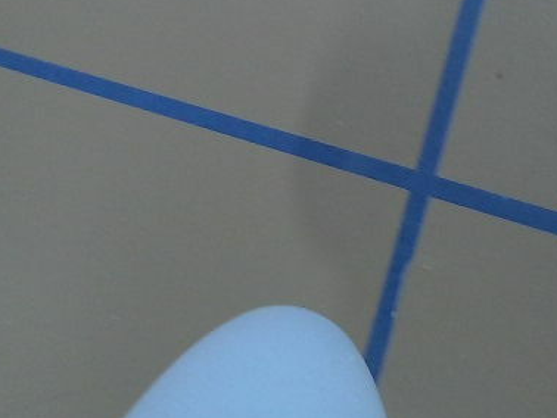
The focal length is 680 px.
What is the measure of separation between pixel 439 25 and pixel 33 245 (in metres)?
0.250

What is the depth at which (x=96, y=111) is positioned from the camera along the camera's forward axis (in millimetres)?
375

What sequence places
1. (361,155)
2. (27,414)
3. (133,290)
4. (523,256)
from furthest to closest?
1. (27,414)
2. (133,290)
3. (361,155)
4. (523,256)

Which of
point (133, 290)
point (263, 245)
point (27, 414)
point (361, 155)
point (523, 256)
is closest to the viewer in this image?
point (523, 256)

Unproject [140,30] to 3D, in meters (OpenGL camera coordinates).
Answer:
(-0.072, 0.095, -0.364)

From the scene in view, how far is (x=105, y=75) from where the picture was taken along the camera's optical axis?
373 millimetres

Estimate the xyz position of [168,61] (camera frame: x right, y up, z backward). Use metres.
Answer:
(-0.057, 0.077, -0.359)

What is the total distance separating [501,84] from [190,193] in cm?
16.4

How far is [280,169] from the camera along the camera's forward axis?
0.339m

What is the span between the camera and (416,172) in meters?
0.314

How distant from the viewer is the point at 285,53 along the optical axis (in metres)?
0.336

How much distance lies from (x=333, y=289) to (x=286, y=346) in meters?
0.172

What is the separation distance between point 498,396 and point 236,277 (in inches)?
5.47

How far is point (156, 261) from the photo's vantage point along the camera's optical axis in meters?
0.365

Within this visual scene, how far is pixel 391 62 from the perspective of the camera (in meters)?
0.317

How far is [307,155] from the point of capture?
0.332 m

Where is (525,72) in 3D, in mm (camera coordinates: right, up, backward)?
(111, 61, -296)

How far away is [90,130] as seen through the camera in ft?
1.237

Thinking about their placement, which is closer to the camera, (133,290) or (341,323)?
(341,323)

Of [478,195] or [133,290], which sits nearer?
[478,195]

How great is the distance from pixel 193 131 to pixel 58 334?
0.137m

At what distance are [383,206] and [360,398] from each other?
0.175m

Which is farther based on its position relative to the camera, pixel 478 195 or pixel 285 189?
pixel 285 189
